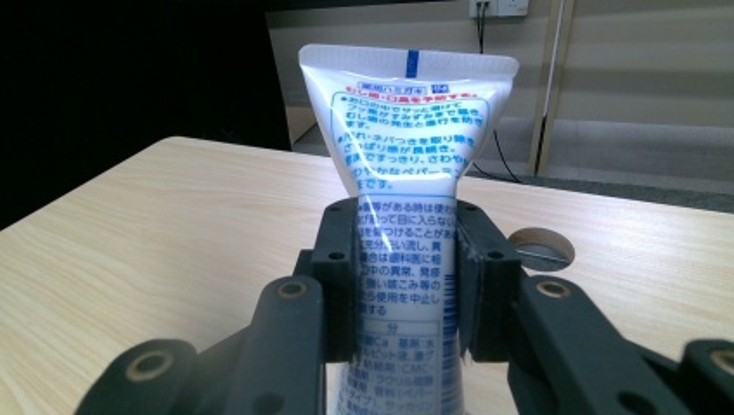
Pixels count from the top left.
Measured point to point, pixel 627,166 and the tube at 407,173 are 66.8 in apart.
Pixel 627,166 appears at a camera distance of 57.2 in.
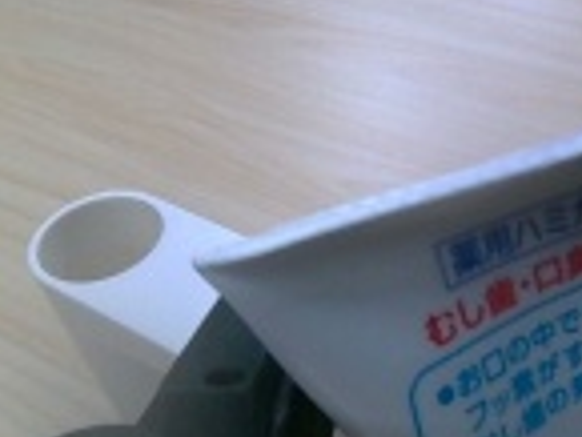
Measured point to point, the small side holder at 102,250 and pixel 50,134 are 8.3 in apart.
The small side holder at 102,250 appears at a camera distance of 5.9 in.
